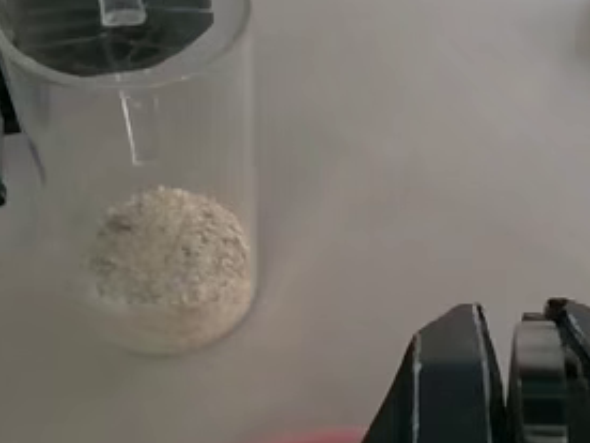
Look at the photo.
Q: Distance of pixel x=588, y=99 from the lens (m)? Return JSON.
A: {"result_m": 0.40}
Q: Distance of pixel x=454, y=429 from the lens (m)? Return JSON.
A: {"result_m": 0.07}
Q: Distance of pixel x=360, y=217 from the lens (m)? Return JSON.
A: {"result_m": 0.34}
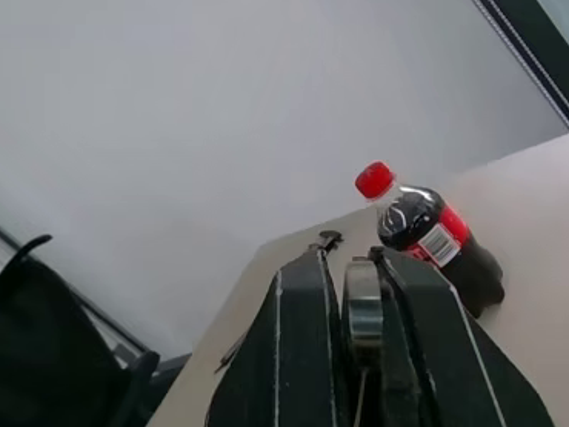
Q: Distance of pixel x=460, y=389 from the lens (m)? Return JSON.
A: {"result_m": 0.06}
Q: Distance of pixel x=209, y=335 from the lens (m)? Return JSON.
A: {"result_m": 0.84}
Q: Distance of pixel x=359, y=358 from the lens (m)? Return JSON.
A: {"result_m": 0.07}
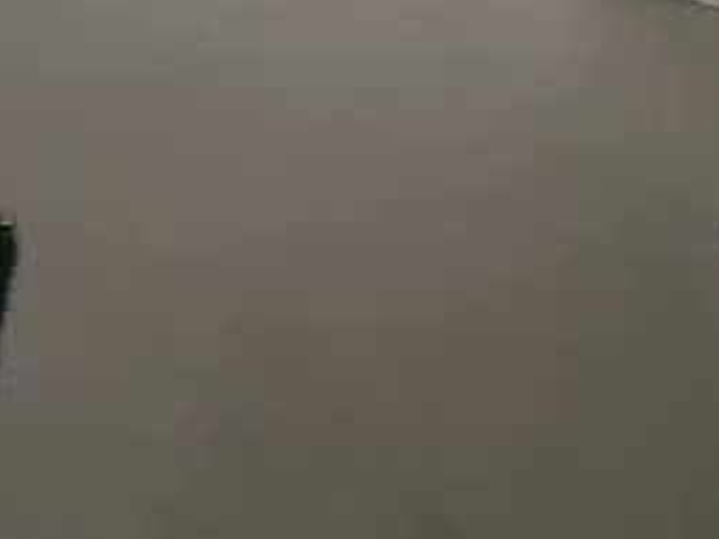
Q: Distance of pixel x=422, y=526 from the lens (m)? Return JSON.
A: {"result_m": 0.13}
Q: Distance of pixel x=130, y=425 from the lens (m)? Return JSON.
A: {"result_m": 0.12}
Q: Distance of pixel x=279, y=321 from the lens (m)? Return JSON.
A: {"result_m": 0.14}
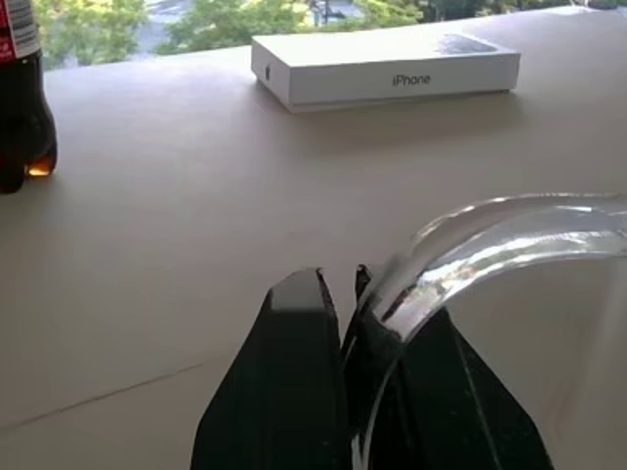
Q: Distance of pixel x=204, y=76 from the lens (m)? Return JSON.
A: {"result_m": 0.48}
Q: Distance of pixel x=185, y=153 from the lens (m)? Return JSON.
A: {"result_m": 0.34}
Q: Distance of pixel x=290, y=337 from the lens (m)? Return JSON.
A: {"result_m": 0.07}
